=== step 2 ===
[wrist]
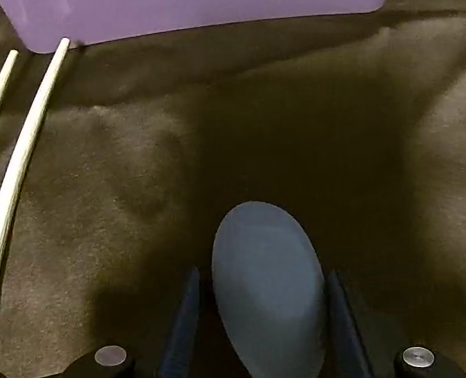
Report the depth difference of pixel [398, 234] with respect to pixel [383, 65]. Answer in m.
Roughly -0.026 meters
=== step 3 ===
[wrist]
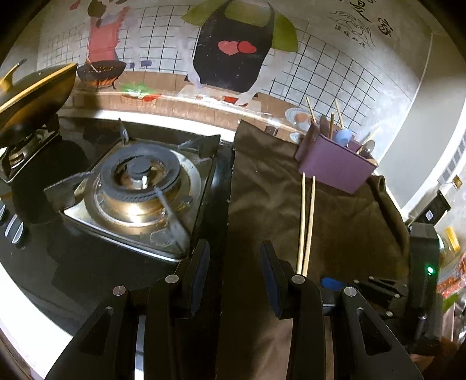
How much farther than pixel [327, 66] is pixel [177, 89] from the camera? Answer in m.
Roughly 0.078 meters
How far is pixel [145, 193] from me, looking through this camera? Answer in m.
Roughly 0.193 meters
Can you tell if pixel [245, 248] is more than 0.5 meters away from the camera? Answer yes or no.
No
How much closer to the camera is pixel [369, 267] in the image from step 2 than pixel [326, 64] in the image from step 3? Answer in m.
0.169 meters
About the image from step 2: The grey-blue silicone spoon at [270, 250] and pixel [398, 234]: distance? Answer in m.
Roughly 0.044 meters
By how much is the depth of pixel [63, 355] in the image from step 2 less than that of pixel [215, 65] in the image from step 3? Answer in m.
0.218 meters
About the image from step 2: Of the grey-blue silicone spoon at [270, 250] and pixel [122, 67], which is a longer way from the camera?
Pixel [122, 67]
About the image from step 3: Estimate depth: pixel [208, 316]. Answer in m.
Roughly 0.149 meters
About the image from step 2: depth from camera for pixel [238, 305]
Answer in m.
Roughly 0.115 meters
